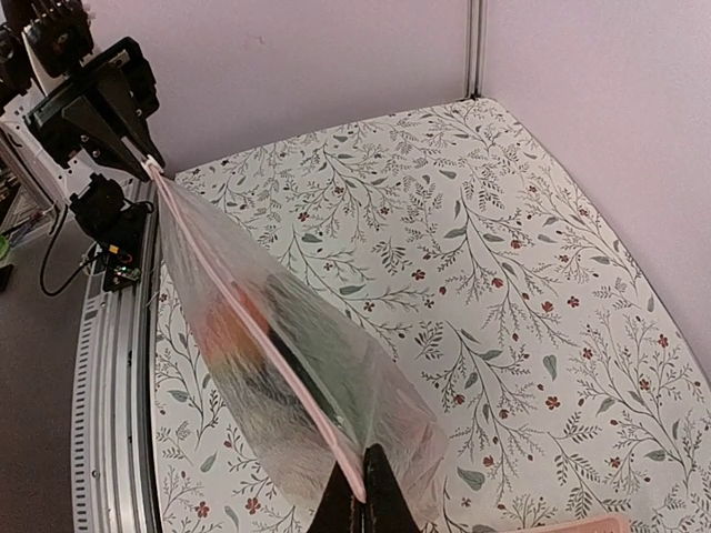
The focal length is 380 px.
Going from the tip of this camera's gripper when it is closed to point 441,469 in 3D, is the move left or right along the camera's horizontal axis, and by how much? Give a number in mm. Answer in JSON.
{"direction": "right", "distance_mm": 86}

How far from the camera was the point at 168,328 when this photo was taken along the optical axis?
1.605 feet

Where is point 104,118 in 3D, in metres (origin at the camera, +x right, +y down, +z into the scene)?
(-0.177, -0.102, 0.211)

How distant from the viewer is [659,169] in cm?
38.0

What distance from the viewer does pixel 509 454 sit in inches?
13.61

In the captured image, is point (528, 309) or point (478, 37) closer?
point (528, 309)

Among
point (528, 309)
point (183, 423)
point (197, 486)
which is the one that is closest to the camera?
point (197, 486)

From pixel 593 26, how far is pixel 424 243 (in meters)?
0.417

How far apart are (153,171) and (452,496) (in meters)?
0.389

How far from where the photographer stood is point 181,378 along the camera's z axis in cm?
44.1

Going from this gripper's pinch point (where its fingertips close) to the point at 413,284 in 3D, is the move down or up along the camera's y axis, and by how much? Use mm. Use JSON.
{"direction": "up", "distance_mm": 25}

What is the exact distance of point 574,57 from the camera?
0.460 meters

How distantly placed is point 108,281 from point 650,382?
0.815 m

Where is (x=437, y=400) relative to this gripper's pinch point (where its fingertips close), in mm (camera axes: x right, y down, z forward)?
(87, 99, 301)

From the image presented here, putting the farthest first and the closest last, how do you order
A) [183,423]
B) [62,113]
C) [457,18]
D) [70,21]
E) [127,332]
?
[457,18], [127,332], [183,423], [62,113], [70,21]

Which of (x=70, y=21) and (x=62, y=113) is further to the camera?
(x=62, y=113)

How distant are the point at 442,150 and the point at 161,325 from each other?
54.7 cm

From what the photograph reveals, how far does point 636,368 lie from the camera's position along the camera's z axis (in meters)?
0.371

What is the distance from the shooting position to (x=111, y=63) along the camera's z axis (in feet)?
0.672

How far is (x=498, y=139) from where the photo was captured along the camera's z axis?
0.654m

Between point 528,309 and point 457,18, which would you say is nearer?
point 528,309

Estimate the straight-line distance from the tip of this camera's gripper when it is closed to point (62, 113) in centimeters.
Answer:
26.6

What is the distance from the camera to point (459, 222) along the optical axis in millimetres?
542

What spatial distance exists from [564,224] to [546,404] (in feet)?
0.923

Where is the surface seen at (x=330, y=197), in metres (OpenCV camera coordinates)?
(-0.043, -0.107, 0.605)

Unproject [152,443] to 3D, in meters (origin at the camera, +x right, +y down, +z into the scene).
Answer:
(-0.257, 0.226, 0.392)

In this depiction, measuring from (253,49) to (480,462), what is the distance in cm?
73.8
